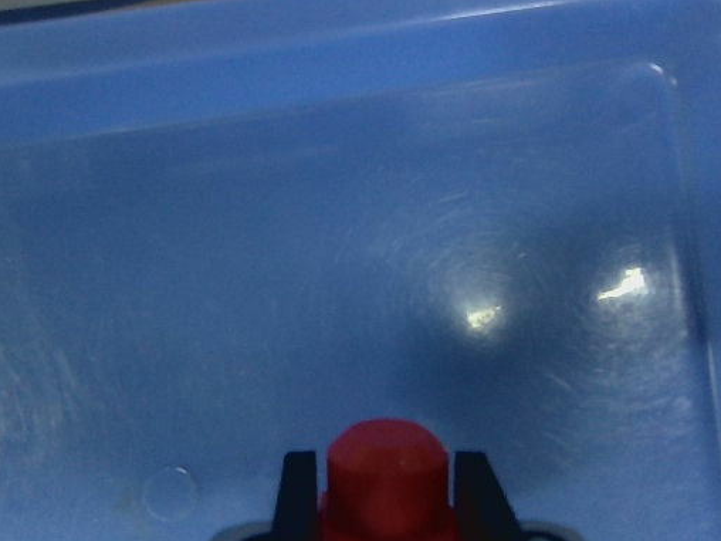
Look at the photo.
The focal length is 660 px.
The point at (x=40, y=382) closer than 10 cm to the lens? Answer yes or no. no
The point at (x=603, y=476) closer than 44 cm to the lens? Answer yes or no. yes
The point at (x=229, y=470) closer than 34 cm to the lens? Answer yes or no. yes
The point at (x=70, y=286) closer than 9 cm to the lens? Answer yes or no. no
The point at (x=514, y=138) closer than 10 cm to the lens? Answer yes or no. no
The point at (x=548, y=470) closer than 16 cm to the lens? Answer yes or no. no
